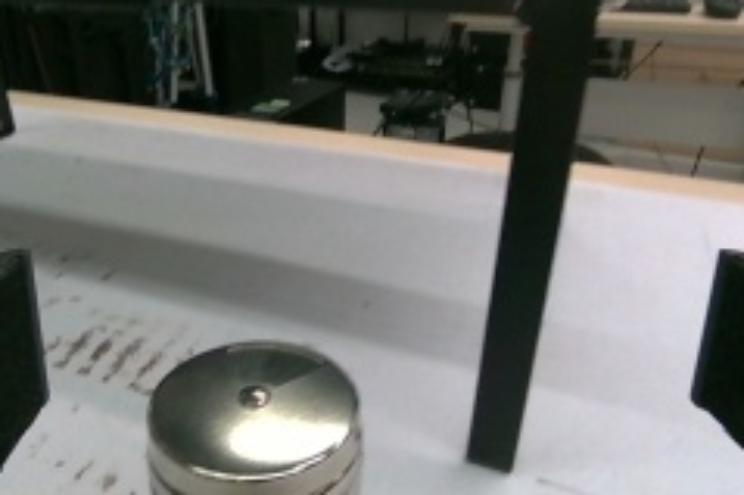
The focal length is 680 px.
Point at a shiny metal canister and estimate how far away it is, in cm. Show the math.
Pixel: (256, 406)
Edge pixels: (150, 474), (359, 474)
Apparent span = 359 - 150 = 209 px
True span ≈ 3.8 cm
Distance from the camera = focal length * true span / apparent span = 680 * 3.8 / 209 = 12.4 cm
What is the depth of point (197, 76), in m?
2.515
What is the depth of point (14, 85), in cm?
151.0
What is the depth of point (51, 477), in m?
0.215
